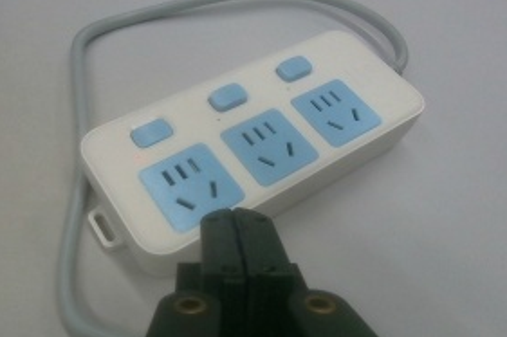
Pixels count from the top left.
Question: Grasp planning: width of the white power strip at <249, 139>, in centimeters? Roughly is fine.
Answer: 7 centimeters

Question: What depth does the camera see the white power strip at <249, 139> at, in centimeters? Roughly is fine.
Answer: 18 centimeters

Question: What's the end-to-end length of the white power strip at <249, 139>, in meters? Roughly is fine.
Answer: 0.18 meters

